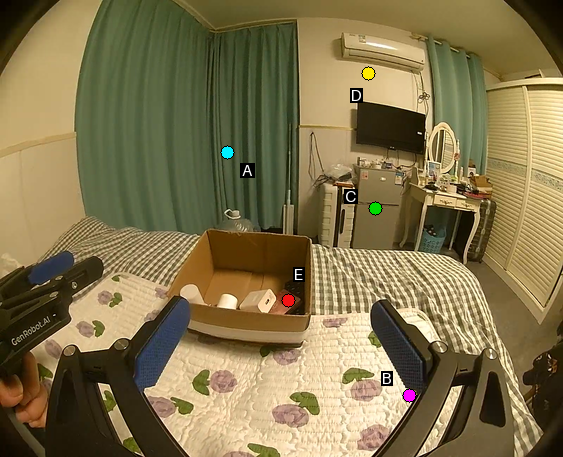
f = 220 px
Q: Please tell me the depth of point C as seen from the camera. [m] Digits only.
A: 1.69
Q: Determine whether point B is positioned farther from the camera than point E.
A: No.
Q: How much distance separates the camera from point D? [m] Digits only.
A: 1.54
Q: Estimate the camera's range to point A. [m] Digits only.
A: 2.12
